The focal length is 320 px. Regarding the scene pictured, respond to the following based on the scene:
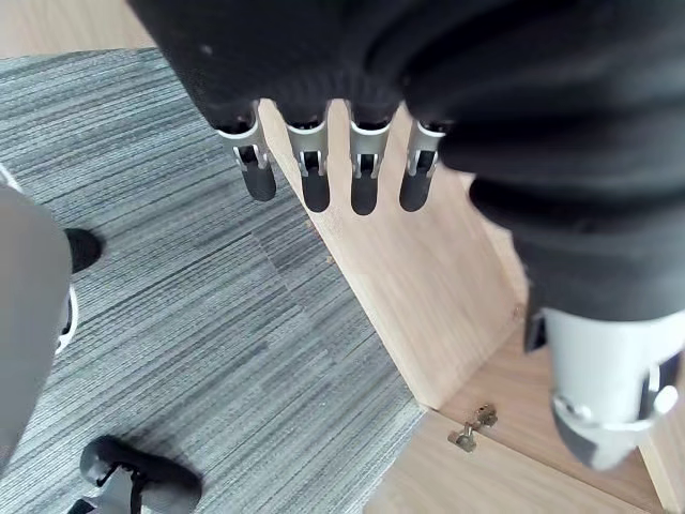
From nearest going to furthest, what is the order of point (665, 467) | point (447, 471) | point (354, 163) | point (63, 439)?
1. point (354, 163)
2. point (665, 467)
3. point (63, 439)
4. point (447, 471)

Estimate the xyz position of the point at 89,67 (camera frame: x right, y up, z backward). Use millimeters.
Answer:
(-415, 316, -512)

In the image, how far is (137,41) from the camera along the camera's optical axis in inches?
19.04

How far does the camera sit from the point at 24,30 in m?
0.39

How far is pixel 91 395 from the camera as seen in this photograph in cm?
48.6

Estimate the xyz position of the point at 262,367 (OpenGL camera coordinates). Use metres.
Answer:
(-0.163, -0.186, -0.598)

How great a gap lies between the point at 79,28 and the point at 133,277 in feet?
1.14

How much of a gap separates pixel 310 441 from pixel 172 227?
0.47m

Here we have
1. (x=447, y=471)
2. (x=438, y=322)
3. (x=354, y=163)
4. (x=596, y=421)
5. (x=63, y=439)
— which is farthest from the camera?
(x=438, y=322)

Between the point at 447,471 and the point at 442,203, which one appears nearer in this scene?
the point at 447,471

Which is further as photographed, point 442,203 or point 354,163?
point 442,203

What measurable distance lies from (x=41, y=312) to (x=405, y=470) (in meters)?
0.64

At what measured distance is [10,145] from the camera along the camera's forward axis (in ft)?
1.52

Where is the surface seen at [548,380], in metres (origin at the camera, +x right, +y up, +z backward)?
(0.360, -0.207, -0.592)

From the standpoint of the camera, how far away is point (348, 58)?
0.177 ft

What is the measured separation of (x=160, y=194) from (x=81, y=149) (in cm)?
12.1

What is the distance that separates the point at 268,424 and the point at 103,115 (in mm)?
588

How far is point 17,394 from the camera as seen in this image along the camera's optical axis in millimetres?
154

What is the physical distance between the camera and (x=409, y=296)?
2.249 ft

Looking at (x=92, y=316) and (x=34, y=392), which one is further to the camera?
(x=92, y=316)

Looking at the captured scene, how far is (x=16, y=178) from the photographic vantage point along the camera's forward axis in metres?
0.47

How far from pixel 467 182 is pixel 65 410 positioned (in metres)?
0.85

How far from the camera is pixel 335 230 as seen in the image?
620 mm
